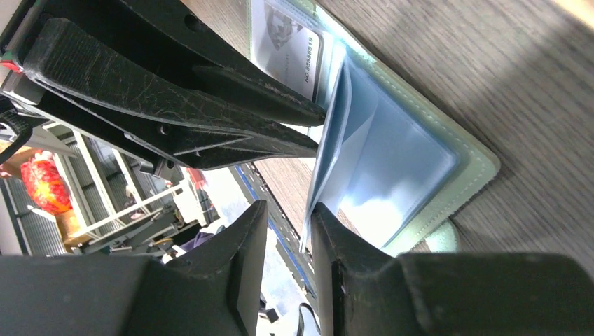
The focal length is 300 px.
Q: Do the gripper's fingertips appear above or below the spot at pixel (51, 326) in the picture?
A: above
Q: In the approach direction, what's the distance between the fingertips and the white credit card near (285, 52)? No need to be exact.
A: 77 mm
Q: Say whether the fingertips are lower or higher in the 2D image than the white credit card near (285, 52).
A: lower
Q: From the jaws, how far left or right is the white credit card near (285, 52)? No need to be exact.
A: 1 mm left
